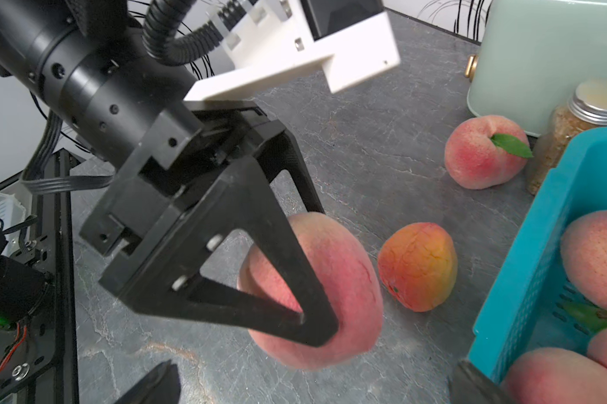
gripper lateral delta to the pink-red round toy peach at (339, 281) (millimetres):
10 right
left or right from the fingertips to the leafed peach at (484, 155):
right
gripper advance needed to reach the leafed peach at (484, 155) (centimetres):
21
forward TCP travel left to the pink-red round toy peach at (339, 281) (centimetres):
3
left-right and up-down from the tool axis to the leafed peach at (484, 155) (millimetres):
170 right and 23 down
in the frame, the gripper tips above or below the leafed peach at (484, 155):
below
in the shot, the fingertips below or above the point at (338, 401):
above
